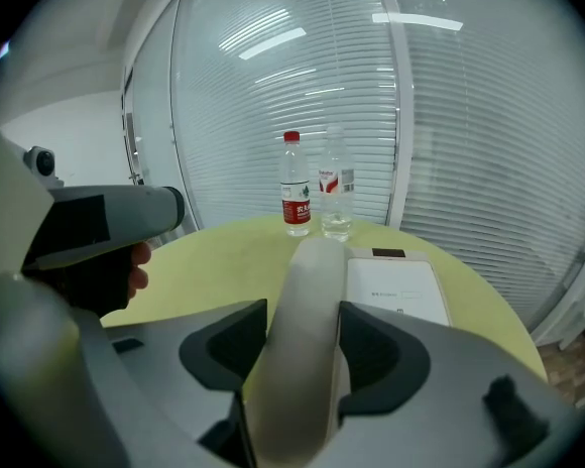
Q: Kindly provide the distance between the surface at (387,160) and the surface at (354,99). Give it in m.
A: 0.193 m.
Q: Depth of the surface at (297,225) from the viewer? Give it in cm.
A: 34.4 cm.
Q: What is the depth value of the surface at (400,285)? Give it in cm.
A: 12.9 cm.
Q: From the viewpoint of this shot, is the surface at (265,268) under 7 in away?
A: Nope.
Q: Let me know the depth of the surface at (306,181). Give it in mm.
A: 307 mm.
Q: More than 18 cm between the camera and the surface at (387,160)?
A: Yep.
